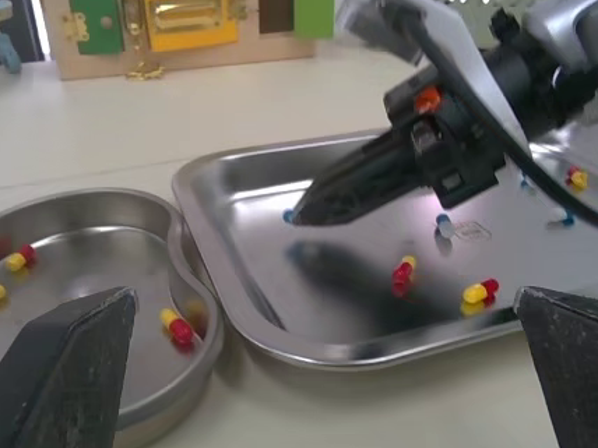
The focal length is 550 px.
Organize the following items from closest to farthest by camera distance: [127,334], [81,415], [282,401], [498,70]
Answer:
[81,415] → [127,334] → [282,401] → [498,70]

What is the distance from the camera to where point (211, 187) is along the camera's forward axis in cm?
34.9

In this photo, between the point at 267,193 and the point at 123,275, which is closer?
the point at 123,275

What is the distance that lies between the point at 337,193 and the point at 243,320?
0.100m

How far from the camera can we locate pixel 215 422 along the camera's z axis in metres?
0.198

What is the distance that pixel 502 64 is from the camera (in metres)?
0.250

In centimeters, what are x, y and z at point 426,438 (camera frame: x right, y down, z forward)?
(4.4, 7.4, 18.8)

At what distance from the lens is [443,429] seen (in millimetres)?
191

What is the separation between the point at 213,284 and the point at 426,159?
0.353ft

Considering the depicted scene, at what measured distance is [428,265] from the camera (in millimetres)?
289

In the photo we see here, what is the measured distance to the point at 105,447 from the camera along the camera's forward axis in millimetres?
83

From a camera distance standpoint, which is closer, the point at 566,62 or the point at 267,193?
the point at 566,62

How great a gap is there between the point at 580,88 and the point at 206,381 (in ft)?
0.662

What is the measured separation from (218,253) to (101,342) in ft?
0.558

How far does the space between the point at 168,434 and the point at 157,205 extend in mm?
135

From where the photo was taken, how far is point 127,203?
0.307m

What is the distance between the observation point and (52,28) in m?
0.621

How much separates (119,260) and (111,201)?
1.59 inches

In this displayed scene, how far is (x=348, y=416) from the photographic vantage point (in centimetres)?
19.9

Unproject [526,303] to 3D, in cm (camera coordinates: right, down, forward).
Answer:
(4.3, 1.5, 10.4)

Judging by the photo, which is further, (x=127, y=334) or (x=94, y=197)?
(x=94, y=197)

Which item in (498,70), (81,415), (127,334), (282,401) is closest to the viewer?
(81,415)

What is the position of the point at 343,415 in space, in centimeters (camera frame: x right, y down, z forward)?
(1.6, 7.0, 20.0)
